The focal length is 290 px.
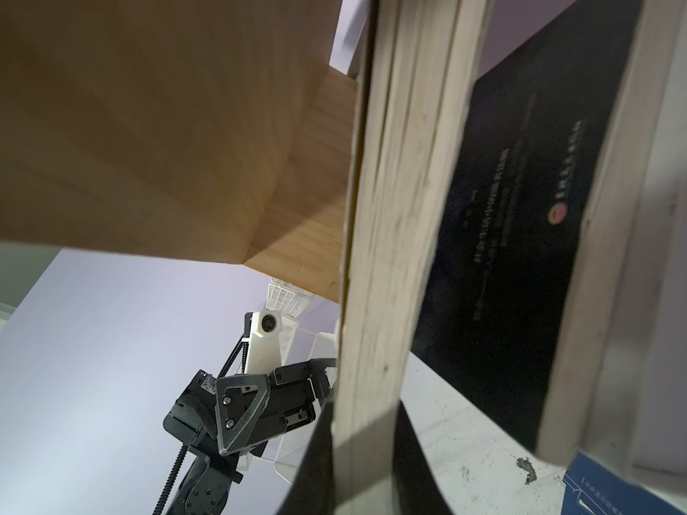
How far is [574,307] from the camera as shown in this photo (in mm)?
75

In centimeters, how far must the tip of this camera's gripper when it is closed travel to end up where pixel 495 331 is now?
5.5

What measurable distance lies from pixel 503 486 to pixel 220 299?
75.5 cm

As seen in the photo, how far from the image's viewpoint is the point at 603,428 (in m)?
0.072

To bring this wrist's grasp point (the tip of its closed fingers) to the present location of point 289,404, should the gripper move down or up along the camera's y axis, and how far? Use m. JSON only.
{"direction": "down", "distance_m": 0.119}

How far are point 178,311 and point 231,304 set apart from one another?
13.2cm

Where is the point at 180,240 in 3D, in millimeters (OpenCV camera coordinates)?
(-56, -6, 104)

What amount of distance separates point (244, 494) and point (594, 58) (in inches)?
37.83

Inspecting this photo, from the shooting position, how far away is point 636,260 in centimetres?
7.4

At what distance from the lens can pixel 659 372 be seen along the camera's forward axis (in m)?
0.067

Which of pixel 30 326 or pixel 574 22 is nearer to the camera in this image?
pixel 574 22

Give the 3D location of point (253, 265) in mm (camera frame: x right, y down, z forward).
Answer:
(-79, 6, 262)

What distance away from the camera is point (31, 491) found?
2.166ft

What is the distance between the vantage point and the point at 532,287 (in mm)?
89

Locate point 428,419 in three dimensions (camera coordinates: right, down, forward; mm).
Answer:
(179, 316, 602)

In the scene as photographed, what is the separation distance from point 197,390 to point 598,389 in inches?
16.70

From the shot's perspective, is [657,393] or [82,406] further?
[82,406]

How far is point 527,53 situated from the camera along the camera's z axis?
124mm

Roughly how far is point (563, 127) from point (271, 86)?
118mm

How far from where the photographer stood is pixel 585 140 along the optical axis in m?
0.085

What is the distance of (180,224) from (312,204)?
0.181m

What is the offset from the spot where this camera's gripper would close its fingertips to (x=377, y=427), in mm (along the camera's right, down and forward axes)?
(3, -12, -30)

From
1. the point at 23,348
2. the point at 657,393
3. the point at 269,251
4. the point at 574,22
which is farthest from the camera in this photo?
the point at 23,348

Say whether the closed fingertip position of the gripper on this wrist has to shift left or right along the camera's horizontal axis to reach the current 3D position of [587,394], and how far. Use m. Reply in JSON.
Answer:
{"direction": "right", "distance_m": 0.061}

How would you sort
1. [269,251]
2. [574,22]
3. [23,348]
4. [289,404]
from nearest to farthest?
[574,22] → [269,251] → [289,404] → [23,348]

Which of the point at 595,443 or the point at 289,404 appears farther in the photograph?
the point at 289,404

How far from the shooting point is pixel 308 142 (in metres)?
0.275
